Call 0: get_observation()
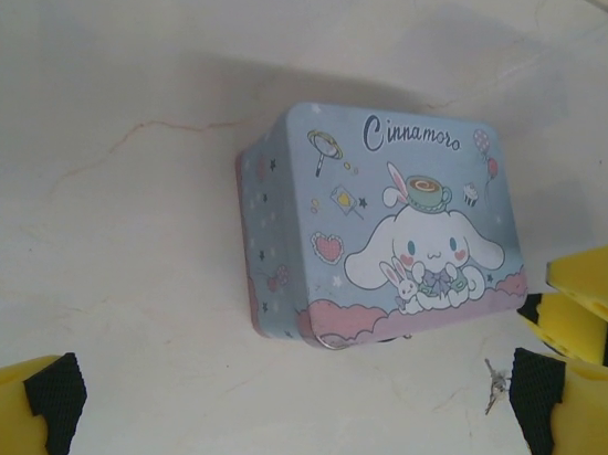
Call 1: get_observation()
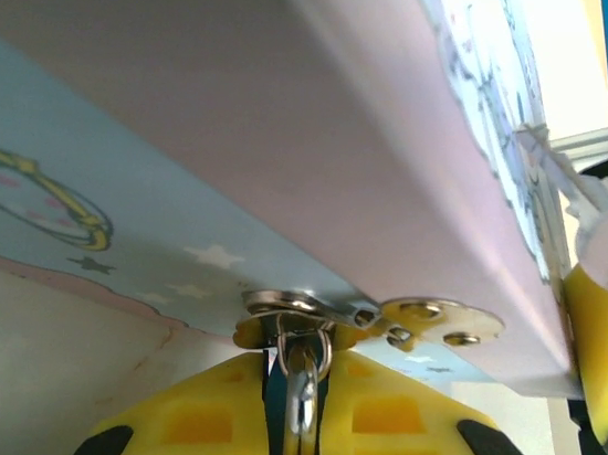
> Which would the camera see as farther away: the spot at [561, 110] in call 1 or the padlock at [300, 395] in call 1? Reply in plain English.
That's the spot at [561, 110] in call 1.
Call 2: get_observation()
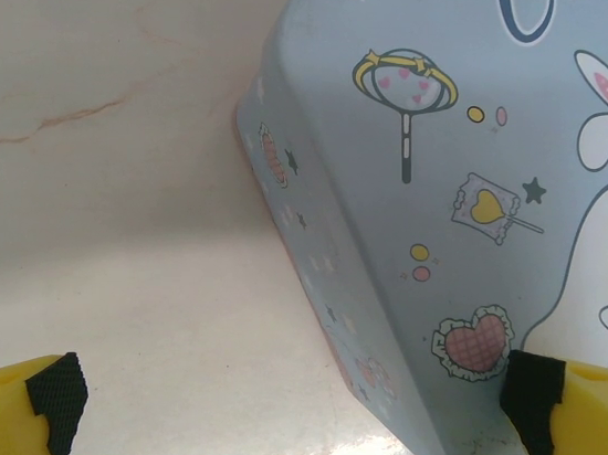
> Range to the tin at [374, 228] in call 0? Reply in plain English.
About 23.9cm.
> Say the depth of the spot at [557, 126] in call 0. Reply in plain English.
Depth: 50.7cm.
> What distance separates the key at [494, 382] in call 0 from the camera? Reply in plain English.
About 37.4cm.
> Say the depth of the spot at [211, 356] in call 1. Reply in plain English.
Around 10.5cm.
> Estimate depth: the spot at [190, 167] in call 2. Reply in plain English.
14.2cm, roughly.
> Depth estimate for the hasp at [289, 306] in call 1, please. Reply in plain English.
About 6.5cm from the camera.
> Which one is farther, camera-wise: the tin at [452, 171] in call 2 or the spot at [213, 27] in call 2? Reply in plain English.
It would be the spot at [213, 27] in call 2.
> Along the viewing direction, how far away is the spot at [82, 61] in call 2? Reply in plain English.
It's roughly 13.1cm from the lens.
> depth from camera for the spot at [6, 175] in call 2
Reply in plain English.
That's 12.6cm.
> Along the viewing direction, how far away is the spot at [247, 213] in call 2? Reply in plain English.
That's 14.8cm.
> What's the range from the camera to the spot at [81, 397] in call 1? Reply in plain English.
I'd estimate 7.8cm.
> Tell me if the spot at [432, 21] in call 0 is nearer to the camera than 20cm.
no
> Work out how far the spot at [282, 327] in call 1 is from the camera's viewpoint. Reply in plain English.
Approximately 7.3cm.
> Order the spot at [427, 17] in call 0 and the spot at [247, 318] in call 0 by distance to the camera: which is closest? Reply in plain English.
It looks like the spot at [247, 318] in call 0 is nearer.
